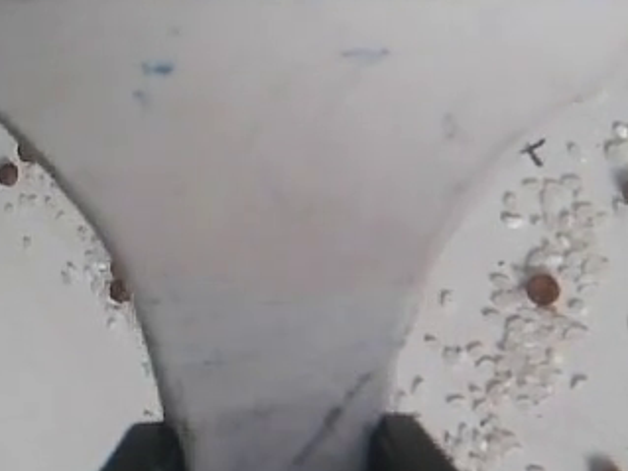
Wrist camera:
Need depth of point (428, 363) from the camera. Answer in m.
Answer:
0.261 m
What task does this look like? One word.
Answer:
Sweeping
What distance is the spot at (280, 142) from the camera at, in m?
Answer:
0.098 m
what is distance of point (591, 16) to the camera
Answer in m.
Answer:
0.099 m
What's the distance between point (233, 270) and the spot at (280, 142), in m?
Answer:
0.014 m
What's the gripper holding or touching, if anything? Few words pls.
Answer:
a white, flared flat piece
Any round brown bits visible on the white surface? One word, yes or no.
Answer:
Yes
